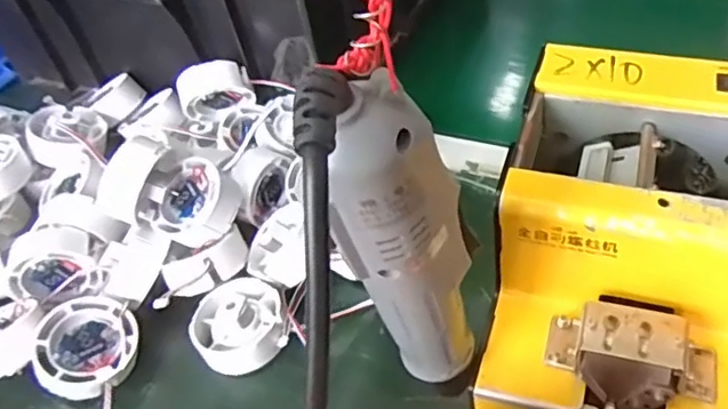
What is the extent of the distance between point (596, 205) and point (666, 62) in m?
0.104

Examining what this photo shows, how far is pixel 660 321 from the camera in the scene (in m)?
0.271

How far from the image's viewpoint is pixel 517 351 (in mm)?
300

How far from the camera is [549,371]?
0.290 meters

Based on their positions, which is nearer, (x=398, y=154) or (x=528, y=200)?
(x=398, y=154)

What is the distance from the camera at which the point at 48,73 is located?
63.8 centimetres

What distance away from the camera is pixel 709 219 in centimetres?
25.1

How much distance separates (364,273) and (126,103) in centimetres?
42.3

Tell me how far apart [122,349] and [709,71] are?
36.7cm

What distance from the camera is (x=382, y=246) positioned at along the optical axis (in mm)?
200

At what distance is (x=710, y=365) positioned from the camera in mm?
275

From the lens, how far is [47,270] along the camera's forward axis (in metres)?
0.452

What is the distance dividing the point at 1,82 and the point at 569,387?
60.9cm

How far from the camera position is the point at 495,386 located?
0.295 m

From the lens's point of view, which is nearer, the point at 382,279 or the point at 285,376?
the point at 382,279

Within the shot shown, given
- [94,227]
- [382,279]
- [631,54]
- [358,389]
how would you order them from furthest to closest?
1. [94,227]
2. [358,389]
3. [631,54]
4. [382,279]

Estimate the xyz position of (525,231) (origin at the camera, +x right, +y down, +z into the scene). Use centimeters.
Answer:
(7.4, 1.2, 28.4)

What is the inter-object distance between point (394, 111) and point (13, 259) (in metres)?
0.364

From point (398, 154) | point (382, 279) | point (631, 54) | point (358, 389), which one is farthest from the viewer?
point (358, 389)

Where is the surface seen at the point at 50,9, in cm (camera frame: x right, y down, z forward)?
(-25.6, -16.6, 57.2)

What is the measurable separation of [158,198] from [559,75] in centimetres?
26.5

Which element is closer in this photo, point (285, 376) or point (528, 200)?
point (528, 200)

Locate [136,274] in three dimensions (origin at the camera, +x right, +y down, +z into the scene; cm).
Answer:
(-14.0, 4.3, 44.3)
